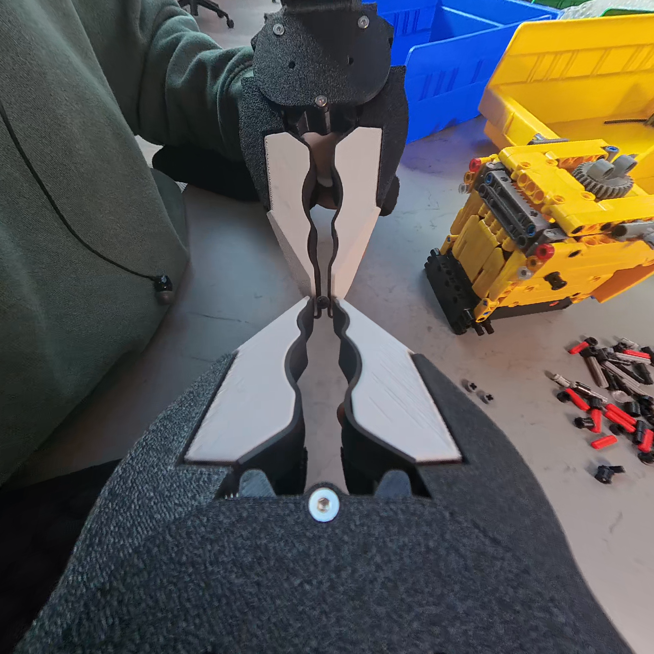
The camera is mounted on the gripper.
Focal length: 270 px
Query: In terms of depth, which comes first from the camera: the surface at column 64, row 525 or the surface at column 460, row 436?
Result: The surface at column 460, row 436.
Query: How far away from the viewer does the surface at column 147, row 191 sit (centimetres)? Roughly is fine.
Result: 22 centimeters.
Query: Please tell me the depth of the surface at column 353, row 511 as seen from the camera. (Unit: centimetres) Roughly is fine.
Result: 5 centimeters.
